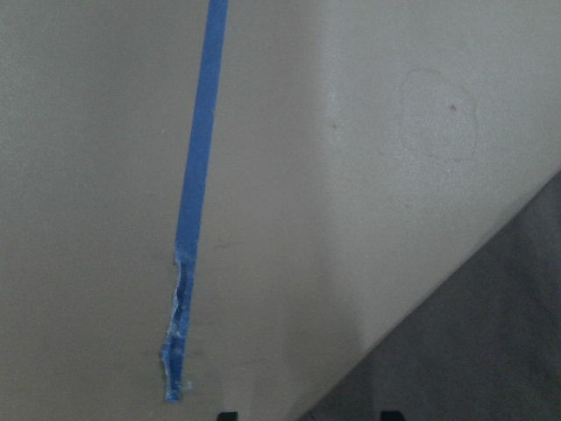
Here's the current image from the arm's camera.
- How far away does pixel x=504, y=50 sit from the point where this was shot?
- 213mm
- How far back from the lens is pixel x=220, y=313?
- 172mm
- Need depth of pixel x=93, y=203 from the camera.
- 181mm
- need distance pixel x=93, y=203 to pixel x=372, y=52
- 154mm
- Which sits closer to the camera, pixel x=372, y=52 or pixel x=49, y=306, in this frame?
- Pixel x=49, y=306
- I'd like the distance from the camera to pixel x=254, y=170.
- 189mm
